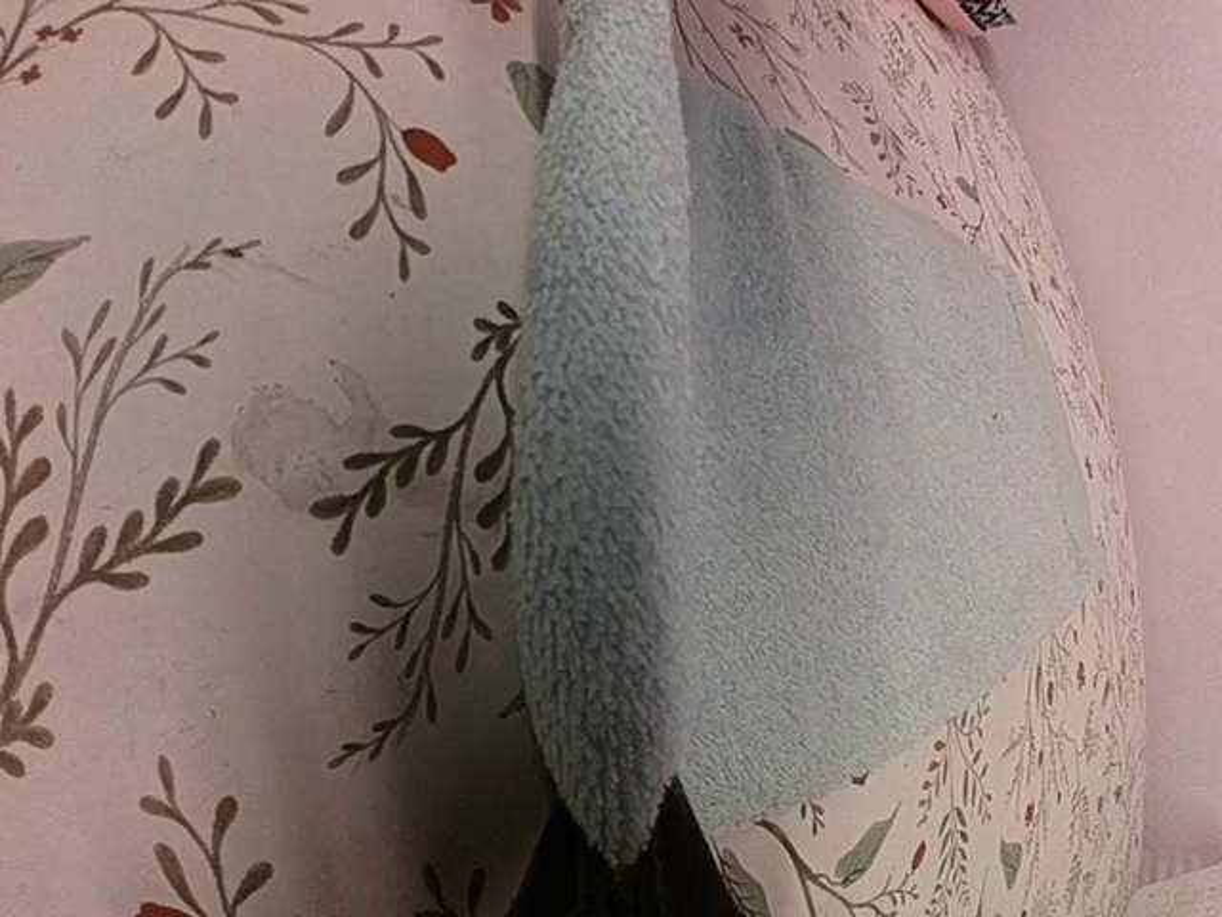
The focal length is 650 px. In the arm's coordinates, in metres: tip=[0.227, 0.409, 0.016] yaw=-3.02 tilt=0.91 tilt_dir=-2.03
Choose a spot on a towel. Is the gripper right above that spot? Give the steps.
Towel: at (804, 520)
Going straight down, the gripper lands at: (593, 778)
Offset right in the image ~ 0.058 m
Offset up in the image ~ 0.049 m
Image right, in the arm's axes = (cos(yaw), sin(yaw)) = (cos(-3.02), sin(-3.02)) = (-0.993, -0.121)
Image up, in the arm's axes = (-sin(yaw), cos(yaw)) = (0.121, -0.993)
Move = offset right * image right + offset up * image up = 0.058 * (-0.993, -0.121) + 0.049 * (0.121, -0.993) = (-0.052, -0.056) m
Target = tip + move = (0.227, 0.409) + (-0.052, -0.056) = (0.175, 0.353) m
Distance to move = sqrt((-0.052)**2 + (-0.056)**2) = 0.076 m
Lined up (within 0.02 m)? 0.076 >= 0.02, so no
